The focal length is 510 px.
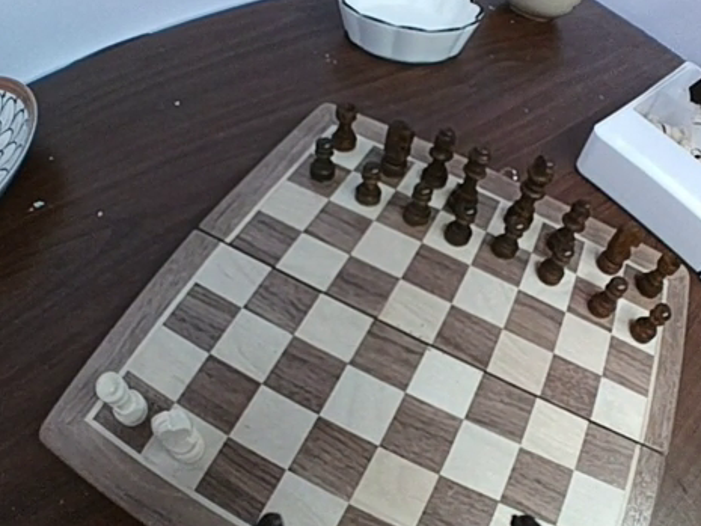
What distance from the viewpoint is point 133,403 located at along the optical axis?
209 mm

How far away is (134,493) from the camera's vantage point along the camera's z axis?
19.6 centimetres

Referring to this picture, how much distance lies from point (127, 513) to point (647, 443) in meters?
0.266

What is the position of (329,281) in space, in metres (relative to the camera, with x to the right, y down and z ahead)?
(-0.011, 0.010, 0.268)

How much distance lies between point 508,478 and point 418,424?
50 millimetres

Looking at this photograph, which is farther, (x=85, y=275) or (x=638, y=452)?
(x=85, y=275)

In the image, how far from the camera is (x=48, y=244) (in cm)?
29.9

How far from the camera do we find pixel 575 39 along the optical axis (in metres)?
0.525

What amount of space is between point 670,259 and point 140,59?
462 millimetres

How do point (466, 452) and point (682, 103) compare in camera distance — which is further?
point (682, 103)

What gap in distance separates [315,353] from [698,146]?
0.418m

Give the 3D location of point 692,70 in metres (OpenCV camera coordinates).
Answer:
(0.380, -0.223, 0.453)

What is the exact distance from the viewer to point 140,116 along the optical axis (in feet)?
1.236

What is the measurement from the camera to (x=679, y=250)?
0.330 m

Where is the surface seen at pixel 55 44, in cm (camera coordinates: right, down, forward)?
(-30.0, -21.8, 42.2)

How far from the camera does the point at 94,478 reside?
19.8 cm

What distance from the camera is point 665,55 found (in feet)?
1.798

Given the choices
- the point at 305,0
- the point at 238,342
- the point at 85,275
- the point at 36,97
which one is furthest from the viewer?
the point at 305,0

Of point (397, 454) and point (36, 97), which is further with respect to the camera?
point (36, 97)

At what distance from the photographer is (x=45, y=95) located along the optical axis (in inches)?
15.45

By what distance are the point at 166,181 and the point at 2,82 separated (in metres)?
0.195

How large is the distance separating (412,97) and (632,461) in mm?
324

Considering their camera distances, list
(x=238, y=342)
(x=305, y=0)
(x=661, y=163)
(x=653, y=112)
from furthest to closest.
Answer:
(x=305, y=0) → (x=653, y=112) → (x=661, y=163) → (x=238, y=342)
